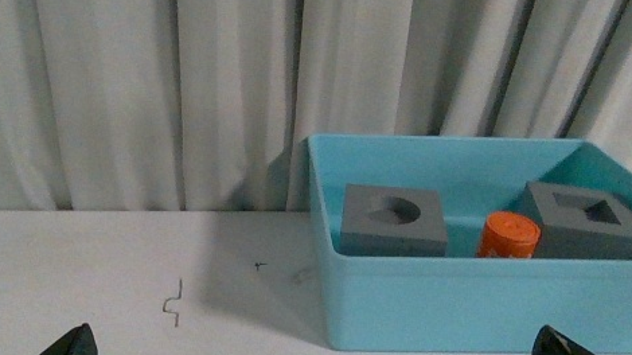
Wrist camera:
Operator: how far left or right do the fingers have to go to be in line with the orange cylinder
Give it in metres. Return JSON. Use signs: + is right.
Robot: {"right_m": 0.207}
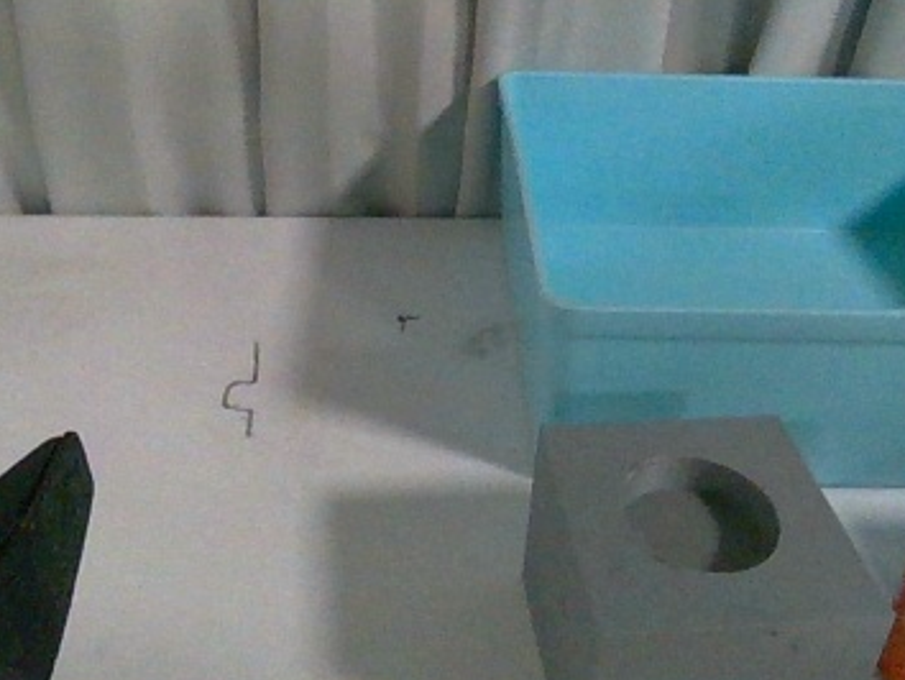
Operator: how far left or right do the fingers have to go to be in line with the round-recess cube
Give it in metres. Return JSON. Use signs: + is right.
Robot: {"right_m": 0.079}
